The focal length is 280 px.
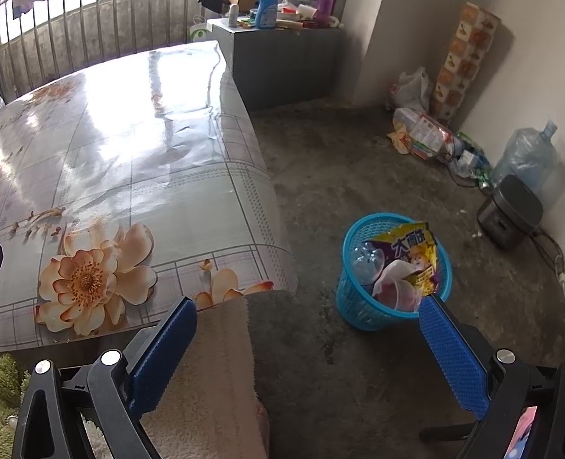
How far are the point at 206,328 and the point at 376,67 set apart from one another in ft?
4.611

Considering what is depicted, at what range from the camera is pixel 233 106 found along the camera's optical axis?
34.5 cm

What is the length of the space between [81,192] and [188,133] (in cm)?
13.8

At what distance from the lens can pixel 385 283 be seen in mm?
510

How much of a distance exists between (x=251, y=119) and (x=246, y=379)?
43.60 inches

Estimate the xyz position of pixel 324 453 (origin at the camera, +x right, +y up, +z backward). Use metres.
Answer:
(0.077, -0.502, -0.461)

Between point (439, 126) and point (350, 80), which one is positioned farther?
point (350, 80)

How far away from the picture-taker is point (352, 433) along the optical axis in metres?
0.489

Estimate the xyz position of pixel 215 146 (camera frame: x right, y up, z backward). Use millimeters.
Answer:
(-73, 88, -278)

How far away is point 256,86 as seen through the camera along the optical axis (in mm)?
1093

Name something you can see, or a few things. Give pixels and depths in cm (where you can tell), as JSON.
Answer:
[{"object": "clear cup", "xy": [396, 292]}, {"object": "concrete floor", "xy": [347, 180], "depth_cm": 96.7}, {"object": "purple-and-yellow snack bag", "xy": [414, 256], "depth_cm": 57.0}, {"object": "fuzzy cream blanket", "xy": [208, 400], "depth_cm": 20.0}, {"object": "clear plastic bottle", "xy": [365, 259]}]

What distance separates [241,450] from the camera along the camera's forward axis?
0.609 feet

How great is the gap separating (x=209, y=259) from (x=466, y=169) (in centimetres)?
128.7

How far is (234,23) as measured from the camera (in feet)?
2.953

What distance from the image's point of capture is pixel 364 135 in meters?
1.171

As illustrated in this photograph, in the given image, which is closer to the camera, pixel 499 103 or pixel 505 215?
pixel 505 215

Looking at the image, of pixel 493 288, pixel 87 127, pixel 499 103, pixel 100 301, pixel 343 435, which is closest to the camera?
pixel 100 301

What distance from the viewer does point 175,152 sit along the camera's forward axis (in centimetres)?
26.6
